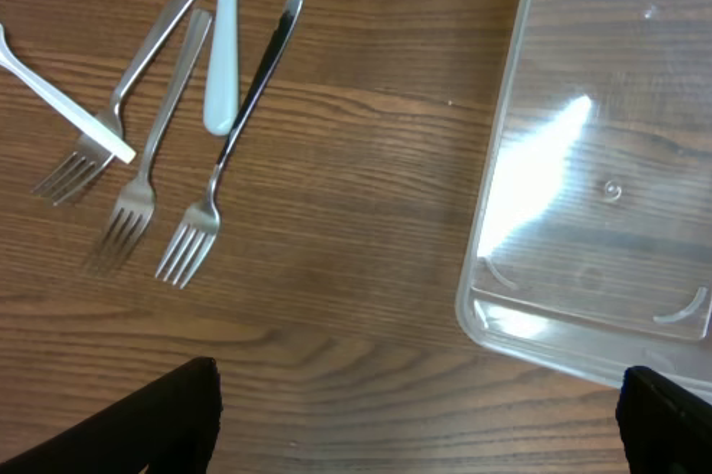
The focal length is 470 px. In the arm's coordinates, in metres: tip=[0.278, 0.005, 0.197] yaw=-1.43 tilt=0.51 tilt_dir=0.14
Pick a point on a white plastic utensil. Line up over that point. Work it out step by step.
White plastic utensil: at (221, 101)
Spot straight below the gripper: (419, 284)
Gap right in the image: about -0.129 m
Gap up in the image: about 0.115 m
Image right, in the arm's axes = (cos(yaw), sin(yaw)) = (cos(-1.43), sin(-1.43)) = (0.140, -0.990)
Image up, in the arm's axes = (-sin(yaw), cos(yaw)) = (0.990, 0.140)
Move = gap right * image right + gap up * image up = -0.129 * (0.140, -0.990) + 0.115 * (0.990, 0.140) = (0.096, 0.144) m
Target = tip + move = (0.278, 0.005) + (0.096, 0.144) = (0.374, 0.149) m
Distance to move = sqrt(0.096^2 + 0.144^2) = 0.173 m
Lined up to begin with (within 0.02 m)? 0.173 >= 0.02, so no
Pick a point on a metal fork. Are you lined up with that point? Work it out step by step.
Metal fork: at (134, 208)
Spot straight below the gripper: (419, 284)
Gap right in the image: about -0.184 m
Gap up in the image: about 0.046 m
Image right, in the arm's axes = (cos(yaw), sin(yaw)) = (cos(-1.43), sin(-1.43)) = (0.140, -0.990)
Image up, in the arm's axes = (-sin(yaw), cos(yaw)) = (0.990, 0.140)
Move = gap right * image right + gap up * image up = -0.184 * (0.140, -0.990) + 0.046 * (0.990, 0.140) = (0.020, 0.189) m
Target = tip + move = (0.278, 0.005) + (0.020, 0.189) = (0.298, 0.194) m
Distance to move = sqrt(0.020^2 + 0.189^2) = 0.190 m
Lined up (within 0.02 m)? 0.190 >= 0.02, so no
